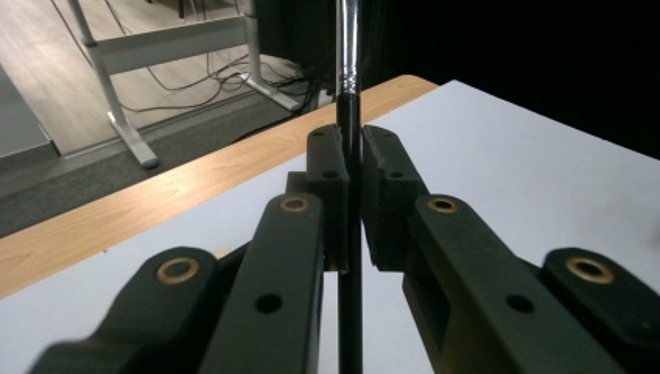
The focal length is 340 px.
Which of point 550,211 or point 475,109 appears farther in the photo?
point 475,109

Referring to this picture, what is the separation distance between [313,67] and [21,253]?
1799mm

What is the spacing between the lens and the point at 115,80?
2.020m

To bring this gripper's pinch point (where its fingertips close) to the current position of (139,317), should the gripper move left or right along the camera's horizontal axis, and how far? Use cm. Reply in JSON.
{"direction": "left", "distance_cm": 3.5}

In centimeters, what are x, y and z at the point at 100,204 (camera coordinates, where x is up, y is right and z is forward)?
(-2.0, -25.6, 37.4)

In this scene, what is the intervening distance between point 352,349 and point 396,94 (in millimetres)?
572

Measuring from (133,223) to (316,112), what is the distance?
31.5 cm

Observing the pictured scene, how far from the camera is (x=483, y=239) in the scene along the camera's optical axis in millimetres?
68

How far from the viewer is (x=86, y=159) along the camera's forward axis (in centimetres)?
144.3

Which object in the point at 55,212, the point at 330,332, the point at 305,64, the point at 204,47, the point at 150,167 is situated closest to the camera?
the point at 330,332

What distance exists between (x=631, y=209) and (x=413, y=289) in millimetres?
442

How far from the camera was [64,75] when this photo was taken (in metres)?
2.044

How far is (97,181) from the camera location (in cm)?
134.4

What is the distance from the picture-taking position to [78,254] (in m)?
0.324

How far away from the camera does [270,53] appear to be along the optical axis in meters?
2.096

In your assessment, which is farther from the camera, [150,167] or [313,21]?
[313,21]

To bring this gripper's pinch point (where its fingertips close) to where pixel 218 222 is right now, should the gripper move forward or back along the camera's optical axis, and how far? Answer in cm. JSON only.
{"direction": "forward", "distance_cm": 22.9}

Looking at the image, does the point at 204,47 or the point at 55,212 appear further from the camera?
the point at 204,47

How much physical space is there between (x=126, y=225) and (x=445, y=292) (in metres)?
0.375

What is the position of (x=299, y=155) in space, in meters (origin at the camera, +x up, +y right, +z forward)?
(0.044, -0.042, 0.464)

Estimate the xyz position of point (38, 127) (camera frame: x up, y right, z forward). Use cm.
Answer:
(25.0, -120.9, 138.7)

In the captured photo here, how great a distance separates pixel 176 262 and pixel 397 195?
0.171 ft

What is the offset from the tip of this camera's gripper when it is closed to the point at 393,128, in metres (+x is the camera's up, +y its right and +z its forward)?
(0.080, 0.086, 0.379)

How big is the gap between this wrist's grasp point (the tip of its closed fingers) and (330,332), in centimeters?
18.9

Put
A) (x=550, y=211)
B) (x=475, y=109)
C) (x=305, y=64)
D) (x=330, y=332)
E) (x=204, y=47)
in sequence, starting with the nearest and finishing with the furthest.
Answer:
(x=330, y=332) < (x=550, y=211) < (x=475, y=109) < (x=204, y=47) < (x=305, y=64)

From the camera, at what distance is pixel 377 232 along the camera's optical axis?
8.9 cm

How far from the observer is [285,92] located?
78.46 inches
